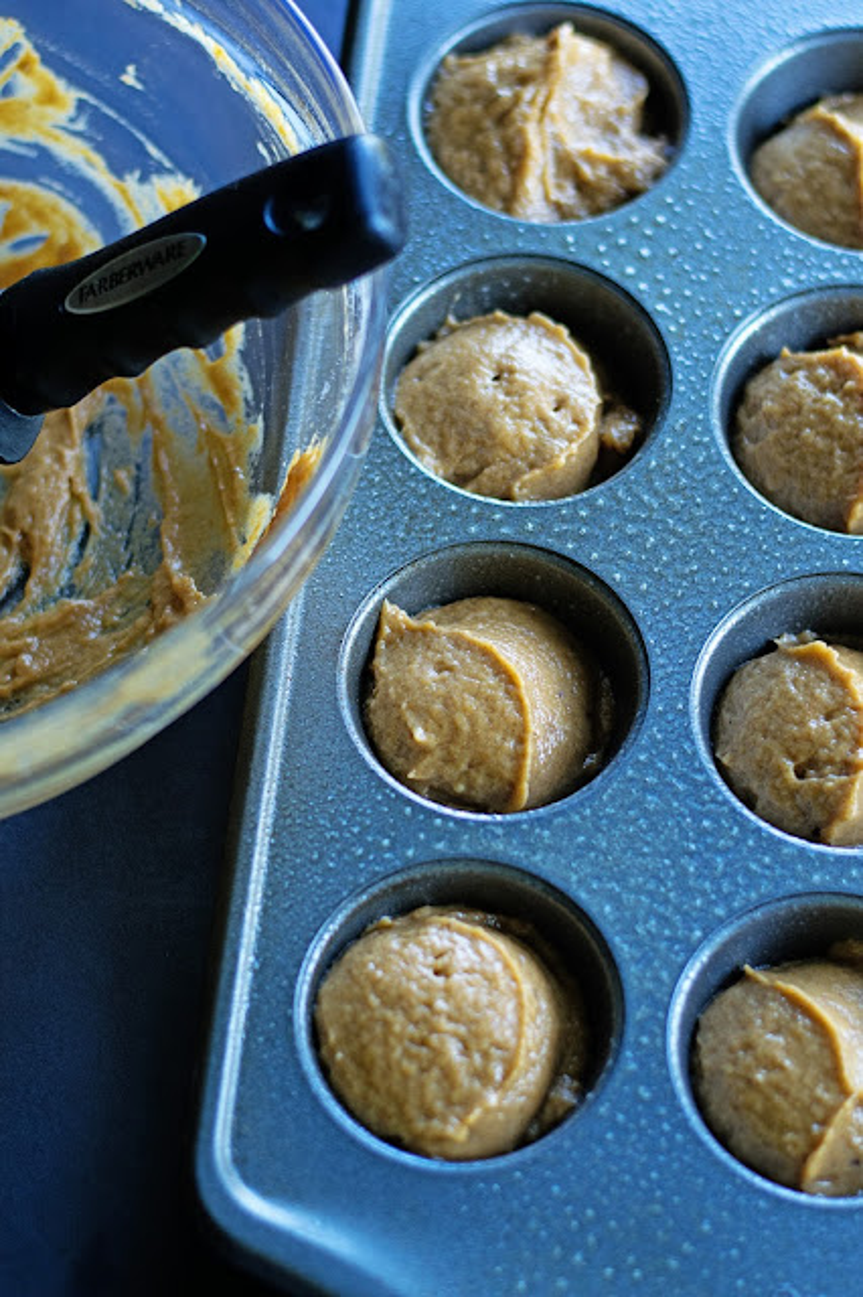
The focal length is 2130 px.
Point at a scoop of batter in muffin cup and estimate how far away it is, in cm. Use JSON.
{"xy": [452, 1034], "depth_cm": 45.8}
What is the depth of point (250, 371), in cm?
52.5
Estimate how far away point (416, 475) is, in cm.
52.0
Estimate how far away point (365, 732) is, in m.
0.504
